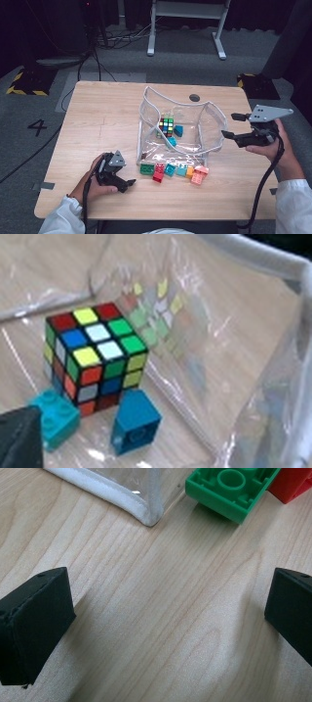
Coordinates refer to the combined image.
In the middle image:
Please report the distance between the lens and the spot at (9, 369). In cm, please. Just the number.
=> 37.0
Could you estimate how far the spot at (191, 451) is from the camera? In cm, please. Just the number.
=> 35.4
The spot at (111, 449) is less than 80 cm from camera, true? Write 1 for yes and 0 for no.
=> 1
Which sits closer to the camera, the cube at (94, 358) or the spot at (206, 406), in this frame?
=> cube at (94, 358)
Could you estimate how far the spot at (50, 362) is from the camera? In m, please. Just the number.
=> 0.352
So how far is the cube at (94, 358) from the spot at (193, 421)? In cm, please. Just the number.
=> 10.5
